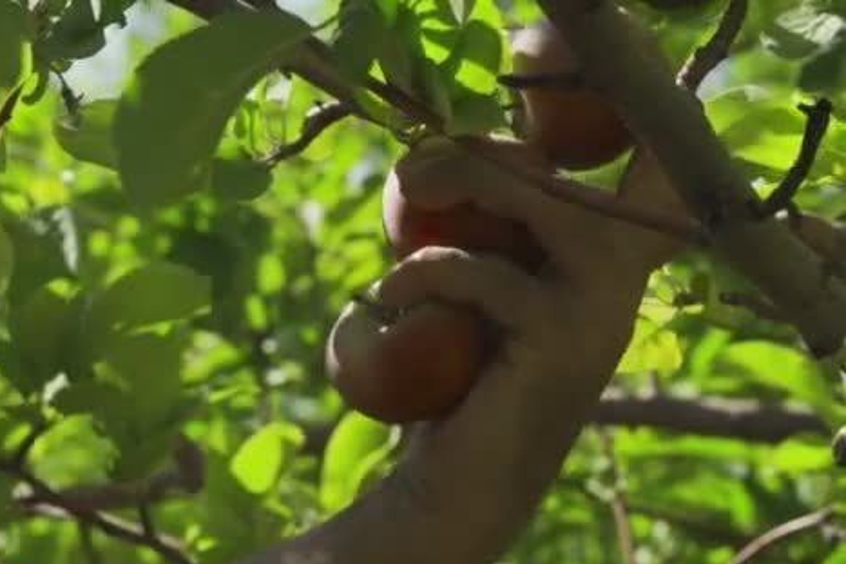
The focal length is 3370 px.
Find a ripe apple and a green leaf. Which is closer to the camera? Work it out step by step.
Ripe apple: at (406, 358), depth ~ 129.5 cm
Green leaf: at (212, 89), depth ~ 115.7 cm
Comparison: 115.7 < 129.5
Closer: green leaf
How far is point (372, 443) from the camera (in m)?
1.803
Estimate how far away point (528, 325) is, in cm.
130.3
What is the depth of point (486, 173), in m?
1.281
